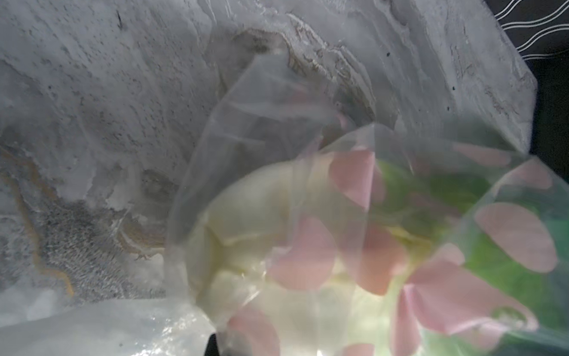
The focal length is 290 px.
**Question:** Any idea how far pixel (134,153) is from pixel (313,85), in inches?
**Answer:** approx 5.6 inches

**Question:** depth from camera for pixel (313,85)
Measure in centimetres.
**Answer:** It's roughly 23.0 centimetres from the lens.

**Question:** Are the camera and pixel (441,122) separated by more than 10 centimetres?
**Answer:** Yes

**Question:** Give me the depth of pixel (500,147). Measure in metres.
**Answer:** Close to 0.444 metres.

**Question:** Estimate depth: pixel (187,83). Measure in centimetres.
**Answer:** Maybe 16.5 centimetres.

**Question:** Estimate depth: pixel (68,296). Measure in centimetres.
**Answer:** Close to 12.2 centimetres.

